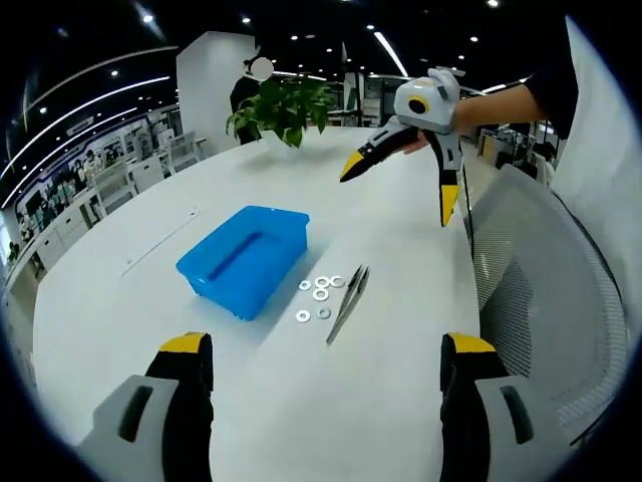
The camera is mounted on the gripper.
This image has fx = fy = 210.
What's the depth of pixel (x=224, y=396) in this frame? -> Depth: 14.6 centimeters.
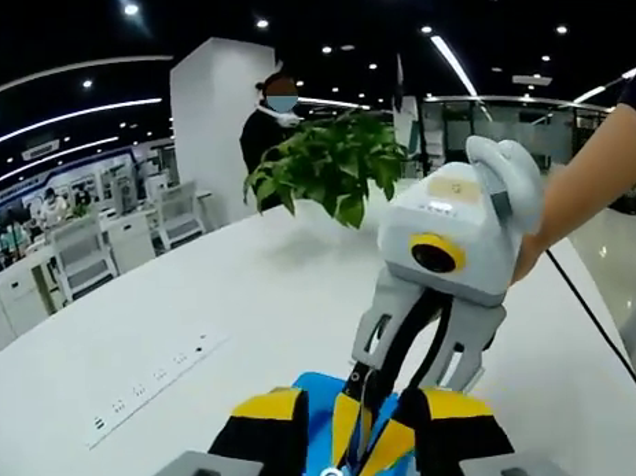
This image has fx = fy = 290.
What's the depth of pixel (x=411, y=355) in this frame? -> Depth: 32.1 centimeters.
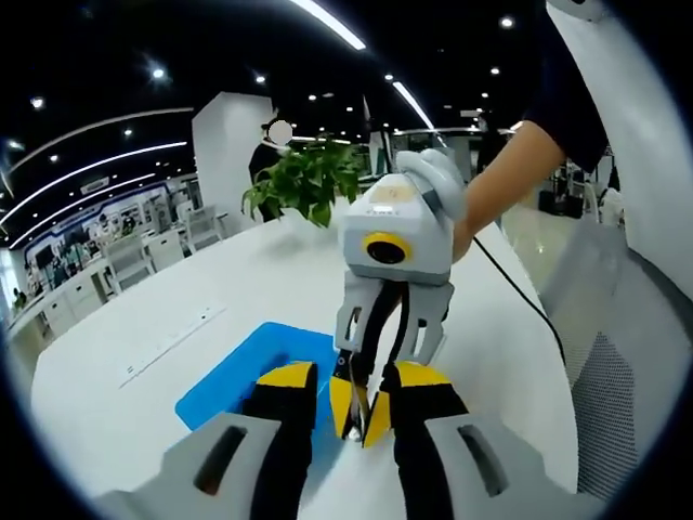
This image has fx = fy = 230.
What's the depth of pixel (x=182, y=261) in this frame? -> Depth: 79.3 centimeters.
